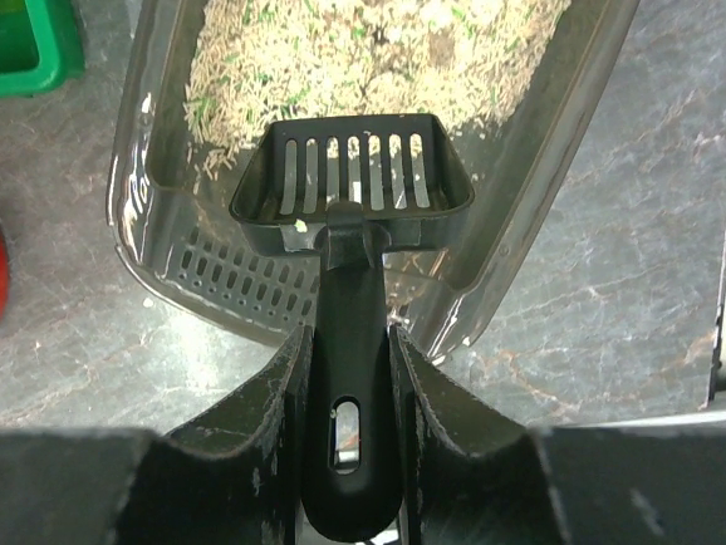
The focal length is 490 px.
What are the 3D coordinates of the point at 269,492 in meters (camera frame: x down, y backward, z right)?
(0.031, -0.069, -0.013)

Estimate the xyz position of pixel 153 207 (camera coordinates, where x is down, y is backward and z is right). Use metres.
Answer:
(-0.038, -0.287, -0.123)

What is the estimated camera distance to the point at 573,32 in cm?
33.1

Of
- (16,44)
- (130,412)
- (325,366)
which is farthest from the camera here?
(130,412)

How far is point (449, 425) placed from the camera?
79 millimetres

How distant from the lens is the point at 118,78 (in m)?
0.341

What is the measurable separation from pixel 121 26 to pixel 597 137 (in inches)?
13.77

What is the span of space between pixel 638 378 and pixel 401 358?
388 millimetres

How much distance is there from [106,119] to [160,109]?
10.7cm

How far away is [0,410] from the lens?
40.1 cm

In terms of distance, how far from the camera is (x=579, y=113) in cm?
27.3

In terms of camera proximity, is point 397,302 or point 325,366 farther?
point 397,302

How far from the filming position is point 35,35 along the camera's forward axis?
0.276 m

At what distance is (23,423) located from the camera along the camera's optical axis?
1.329ft

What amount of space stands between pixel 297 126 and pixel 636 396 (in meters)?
0.370

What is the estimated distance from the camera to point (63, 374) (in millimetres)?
396

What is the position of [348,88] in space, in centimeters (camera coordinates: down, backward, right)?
(-12.9, -34.5, -1.0)

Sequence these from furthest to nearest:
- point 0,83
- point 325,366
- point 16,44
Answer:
1. point 16,44
2. point 0,83
3. point 325,366

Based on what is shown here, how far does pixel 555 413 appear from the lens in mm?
427

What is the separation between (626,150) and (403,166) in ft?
0.733

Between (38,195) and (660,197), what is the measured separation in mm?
474

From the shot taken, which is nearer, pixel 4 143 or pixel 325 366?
pixel 325 366

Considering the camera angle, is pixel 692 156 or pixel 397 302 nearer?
pixel 397 302
